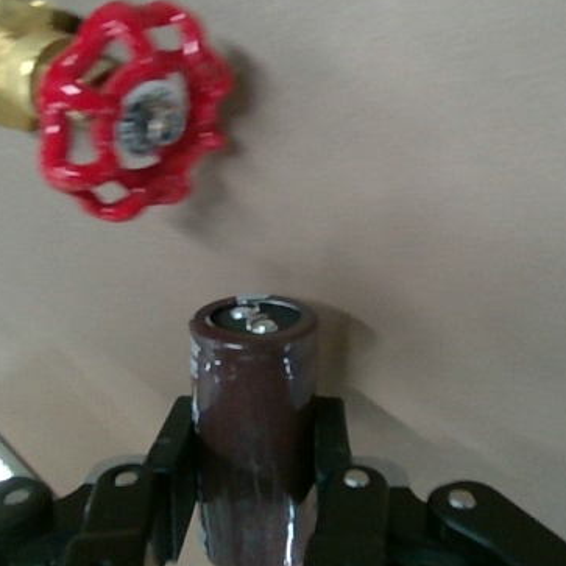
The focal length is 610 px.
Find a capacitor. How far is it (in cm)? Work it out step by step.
Position in the image: (251, 429)
Edge pixels: (198, 437), (314, 437)
Apparent span = 314 - 198 = 116 px
True span ≈ 2.7 cm
Depth = focal length · true span / apparent span = 610 · 2.7 / 116 = 14.2 cm
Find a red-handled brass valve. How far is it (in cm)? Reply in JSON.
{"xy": [113, 103], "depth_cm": 12.3}
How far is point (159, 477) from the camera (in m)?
0.122
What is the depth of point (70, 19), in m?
0.164
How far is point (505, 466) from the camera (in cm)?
16.0
